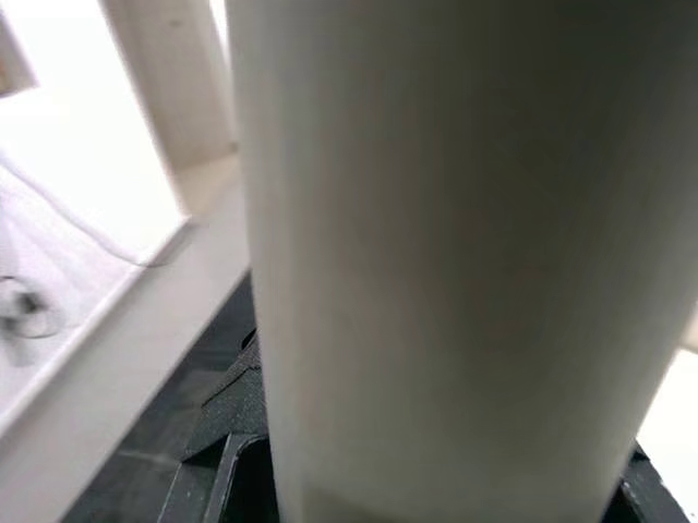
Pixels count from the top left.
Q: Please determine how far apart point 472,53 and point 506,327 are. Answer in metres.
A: roughly 0.026 metres
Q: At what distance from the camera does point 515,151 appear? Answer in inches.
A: Looks like 1.5 inches.
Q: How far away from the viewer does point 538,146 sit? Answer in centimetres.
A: Around 3.7 centimetres.
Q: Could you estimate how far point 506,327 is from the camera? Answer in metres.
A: Its depth is about 0.045 metres.
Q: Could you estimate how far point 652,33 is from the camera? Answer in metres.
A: 0.035 metres.
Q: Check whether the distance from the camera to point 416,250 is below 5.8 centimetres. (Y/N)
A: Y.
